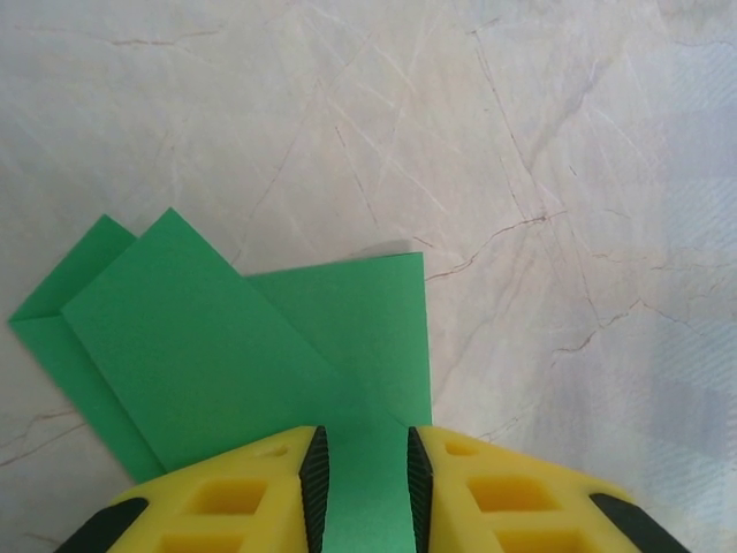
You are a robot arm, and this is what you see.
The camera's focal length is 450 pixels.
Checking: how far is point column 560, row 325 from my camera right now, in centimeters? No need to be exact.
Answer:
15 cm.
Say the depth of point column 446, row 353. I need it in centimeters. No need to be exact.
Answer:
12 cm.
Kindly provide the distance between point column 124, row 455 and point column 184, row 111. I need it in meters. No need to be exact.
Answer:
0.06 m.
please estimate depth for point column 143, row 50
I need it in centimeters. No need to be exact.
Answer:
7 cm.
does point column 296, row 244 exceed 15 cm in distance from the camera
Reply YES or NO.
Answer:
NO.
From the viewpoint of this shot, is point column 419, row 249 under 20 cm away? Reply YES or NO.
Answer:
YES.
